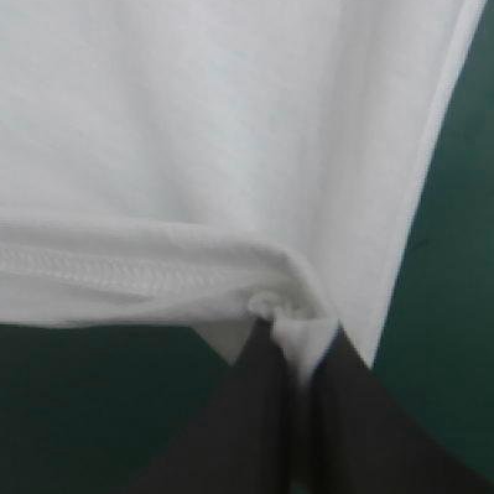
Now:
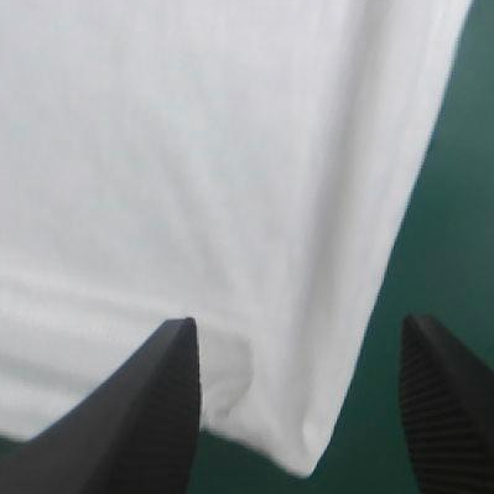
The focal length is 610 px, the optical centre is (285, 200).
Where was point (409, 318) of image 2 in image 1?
on the gripper
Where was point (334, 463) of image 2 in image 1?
out of view
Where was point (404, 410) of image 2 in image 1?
on the gripper
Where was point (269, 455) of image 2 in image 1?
out of view
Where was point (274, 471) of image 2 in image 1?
out of view
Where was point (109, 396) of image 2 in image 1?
on the gripper
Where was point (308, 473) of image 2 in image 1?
out of view
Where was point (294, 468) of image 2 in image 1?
out of view
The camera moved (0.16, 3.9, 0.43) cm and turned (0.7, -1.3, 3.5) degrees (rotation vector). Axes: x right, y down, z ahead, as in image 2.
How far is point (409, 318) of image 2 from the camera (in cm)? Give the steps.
Match in image 1: it moves with the camera, so can't triangulate
Depth ≈ 11.8 cm
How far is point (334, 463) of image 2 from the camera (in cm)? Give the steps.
Match in image 1: out of view, so can't triangulate
Depth ≈ 23.8 cm
